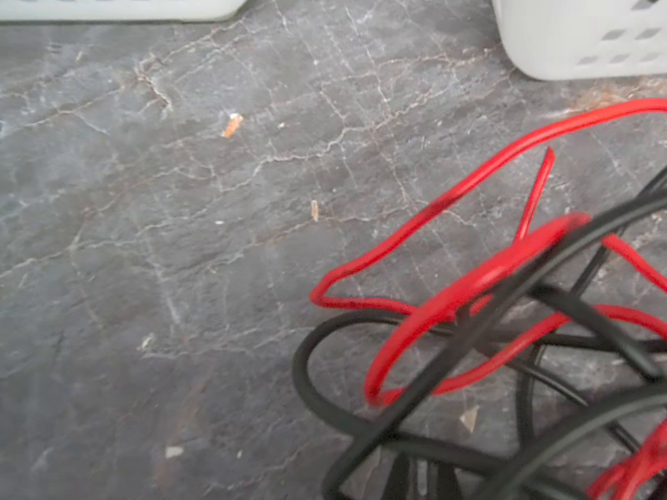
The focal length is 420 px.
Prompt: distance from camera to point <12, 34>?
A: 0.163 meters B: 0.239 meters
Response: A: 0.163 meters

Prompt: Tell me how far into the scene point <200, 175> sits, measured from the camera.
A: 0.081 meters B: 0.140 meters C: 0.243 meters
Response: B: 0.140 meters

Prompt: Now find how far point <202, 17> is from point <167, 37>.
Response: 0.015 meters

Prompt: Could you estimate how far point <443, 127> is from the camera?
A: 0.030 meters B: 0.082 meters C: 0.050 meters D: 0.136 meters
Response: D: 0.136 meters

